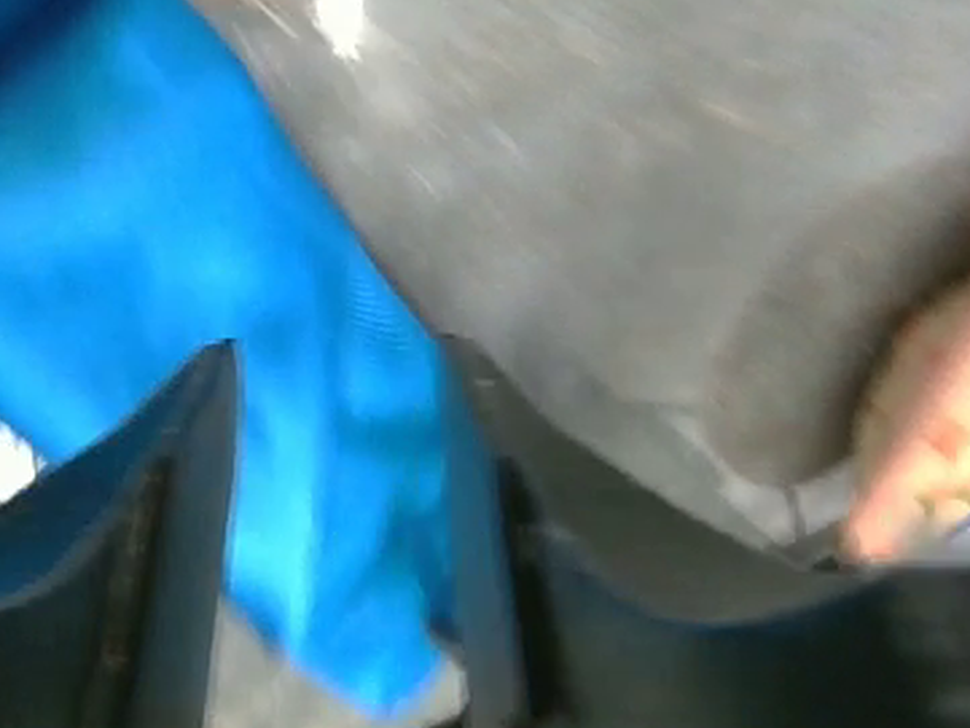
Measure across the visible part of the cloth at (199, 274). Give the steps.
Actual size ~ 7.9 cm
Edges: (43, 463), (297, 157)
Size in the image = sqrt((297 - 43)**2 + (463 - 157)**2) = 398 px
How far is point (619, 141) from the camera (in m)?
0.281
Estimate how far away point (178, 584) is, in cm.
9.9
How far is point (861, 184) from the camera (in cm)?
36.6
